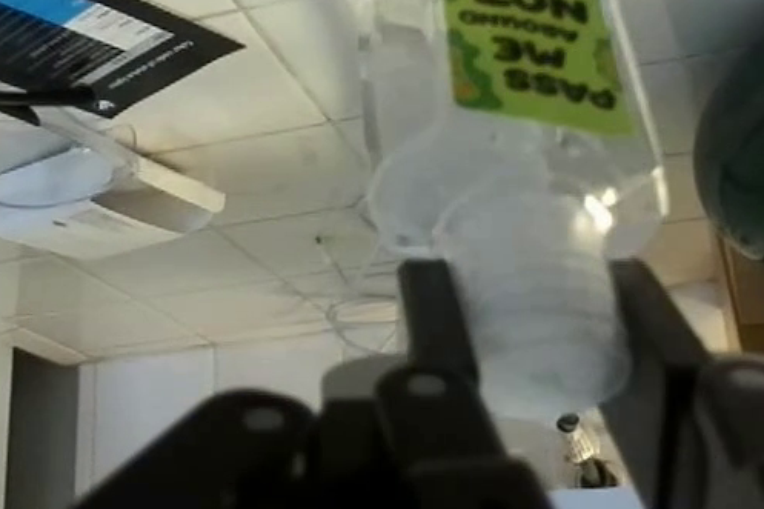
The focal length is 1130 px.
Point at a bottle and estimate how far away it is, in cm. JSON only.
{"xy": [515, 185], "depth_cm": 16.7}
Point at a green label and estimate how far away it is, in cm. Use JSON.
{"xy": [523, 0], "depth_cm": 18.4}
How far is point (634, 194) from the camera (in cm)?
17.0
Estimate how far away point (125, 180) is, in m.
0.520
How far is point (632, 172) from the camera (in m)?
0.170
